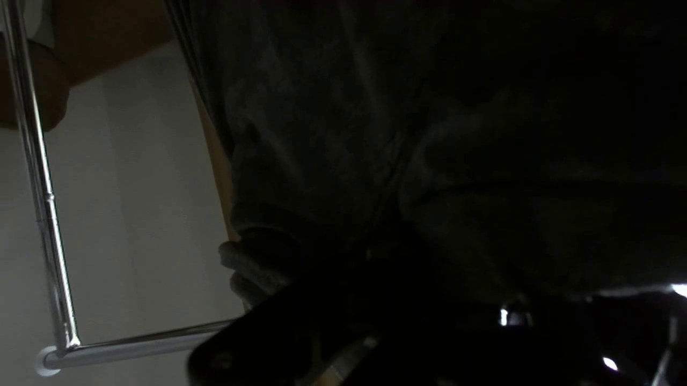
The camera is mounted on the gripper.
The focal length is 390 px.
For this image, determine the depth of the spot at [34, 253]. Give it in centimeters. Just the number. 162.0
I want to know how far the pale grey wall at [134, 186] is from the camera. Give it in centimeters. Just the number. 199.1
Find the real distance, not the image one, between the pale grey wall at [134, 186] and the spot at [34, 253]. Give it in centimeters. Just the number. 51.2
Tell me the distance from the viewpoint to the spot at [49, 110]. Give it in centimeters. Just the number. 149.4
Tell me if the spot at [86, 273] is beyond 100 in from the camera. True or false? false
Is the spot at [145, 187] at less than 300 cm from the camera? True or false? true
